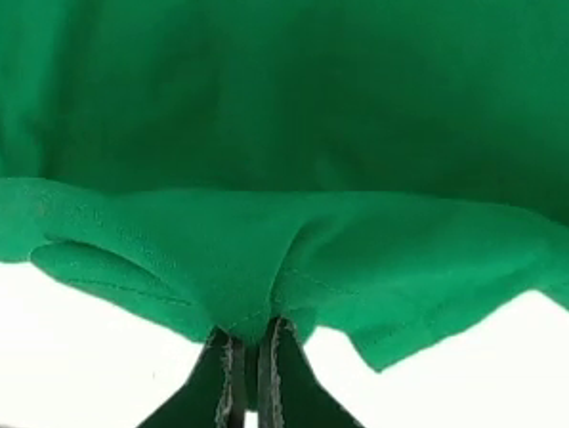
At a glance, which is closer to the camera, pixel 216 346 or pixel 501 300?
pixel 216 346

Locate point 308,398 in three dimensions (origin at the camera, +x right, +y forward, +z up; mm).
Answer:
(3, 100, -25)

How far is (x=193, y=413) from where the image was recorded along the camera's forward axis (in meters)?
0.094

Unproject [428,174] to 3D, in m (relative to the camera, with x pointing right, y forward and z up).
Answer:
(0.054, 0.286, 0.015)

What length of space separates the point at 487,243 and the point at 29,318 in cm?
21.4

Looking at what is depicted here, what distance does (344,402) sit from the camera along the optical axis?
13.99 inches

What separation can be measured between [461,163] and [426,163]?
13 millimetres

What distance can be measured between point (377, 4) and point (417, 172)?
6.4 centimetres

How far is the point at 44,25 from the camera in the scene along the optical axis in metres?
0.276

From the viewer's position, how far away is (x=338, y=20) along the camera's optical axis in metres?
0.266

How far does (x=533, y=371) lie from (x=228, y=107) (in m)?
0.181

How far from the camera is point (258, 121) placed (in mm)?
284

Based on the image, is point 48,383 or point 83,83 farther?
point 48,383

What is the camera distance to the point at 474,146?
0.921 ft

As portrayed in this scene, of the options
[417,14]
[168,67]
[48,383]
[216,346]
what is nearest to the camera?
[216,346]

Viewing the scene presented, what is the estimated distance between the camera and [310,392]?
102mm

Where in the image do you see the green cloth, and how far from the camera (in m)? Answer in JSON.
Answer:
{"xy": [407, 27], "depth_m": 0.264}

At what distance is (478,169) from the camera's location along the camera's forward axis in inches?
11.17
